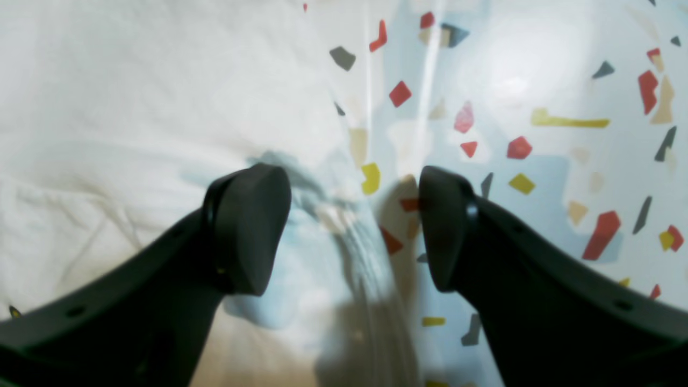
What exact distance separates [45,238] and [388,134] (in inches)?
5.87

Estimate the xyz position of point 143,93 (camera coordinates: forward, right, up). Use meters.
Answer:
(0.118, -0.081, 0.041)

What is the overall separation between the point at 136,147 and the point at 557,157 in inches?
6.47

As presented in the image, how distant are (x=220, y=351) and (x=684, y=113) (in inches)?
8.11

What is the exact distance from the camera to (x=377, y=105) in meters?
0.11

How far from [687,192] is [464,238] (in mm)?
105

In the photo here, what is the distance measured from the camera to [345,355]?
0.407ft

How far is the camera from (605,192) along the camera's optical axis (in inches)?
4.37

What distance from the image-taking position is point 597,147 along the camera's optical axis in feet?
0.36

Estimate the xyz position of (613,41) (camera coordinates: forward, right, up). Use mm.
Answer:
(105, 97, 55)

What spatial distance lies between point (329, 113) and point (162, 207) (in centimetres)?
7.7

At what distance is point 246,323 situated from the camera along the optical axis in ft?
0.41

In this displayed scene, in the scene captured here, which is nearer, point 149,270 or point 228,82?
point 149,270

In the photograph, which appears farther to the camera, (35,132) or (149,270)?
(35,132)

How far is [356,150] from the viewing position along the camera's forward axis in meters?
0.12

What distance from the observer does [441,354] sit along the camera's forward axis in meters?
0.12

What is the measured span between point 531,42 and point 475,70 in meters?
0.02

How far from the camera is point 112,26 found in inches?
4.61

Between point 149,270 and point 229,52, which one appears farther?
point 229,52

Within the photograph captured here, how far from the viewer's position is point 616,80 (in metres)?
0.11

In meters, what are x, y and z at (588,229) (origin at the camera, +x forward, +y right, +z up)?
(0.113, 0.094, -0.014)
